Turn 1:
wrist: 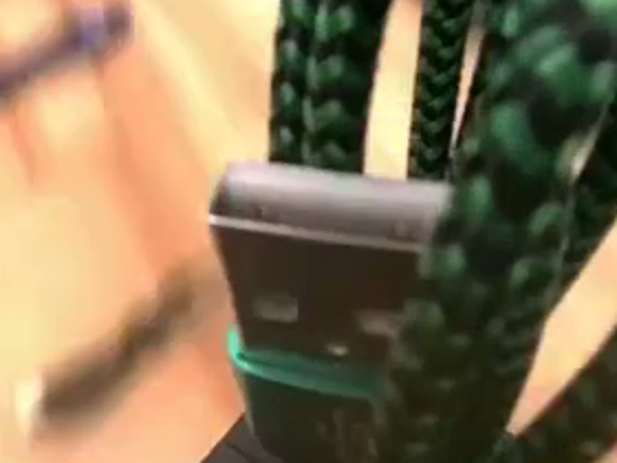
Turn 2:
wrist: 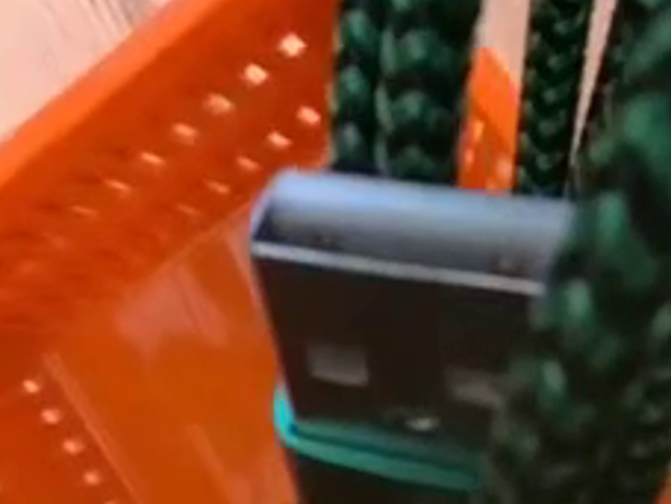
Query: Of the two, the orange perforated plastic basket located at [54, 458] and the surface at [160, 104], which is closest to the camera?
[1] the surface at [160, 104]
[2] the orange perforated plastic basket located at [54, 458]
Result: 1
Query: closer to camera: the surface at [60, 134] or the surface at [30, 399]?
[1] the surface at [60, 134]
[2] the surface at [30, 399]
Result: 1
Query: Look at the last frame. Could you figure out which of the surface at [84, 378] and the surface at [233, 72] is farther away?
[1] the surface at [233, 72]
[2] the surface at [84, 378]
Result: 2
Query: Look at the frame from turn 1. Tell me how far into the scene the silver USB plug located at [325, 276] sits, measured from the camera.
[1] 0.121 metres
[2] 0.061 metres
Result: 2
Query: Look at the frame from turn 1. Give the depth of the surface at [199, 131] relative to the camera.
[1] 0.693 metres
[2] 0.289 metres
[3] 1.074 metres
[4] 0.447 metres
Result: 4
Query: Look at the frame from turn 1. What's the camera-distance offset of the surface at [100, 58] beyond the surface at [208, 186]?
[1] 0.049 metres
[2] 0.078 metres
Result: 2
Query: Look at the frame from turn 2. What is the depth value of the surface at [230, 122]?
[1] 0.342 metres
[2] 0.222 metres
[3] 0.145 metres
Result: 3
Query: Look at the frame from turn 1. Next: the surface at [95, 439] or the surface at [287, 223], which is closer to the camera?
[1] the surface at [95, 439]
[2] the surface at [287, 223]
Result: 2
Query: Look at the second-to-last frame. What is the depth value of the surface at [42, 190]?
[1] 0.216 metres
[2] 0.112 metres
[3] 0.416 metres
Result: 3
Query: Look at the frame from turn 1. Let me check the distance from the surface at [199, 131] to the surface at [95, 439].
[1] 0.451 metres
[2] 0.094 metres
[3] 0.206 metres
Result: 3
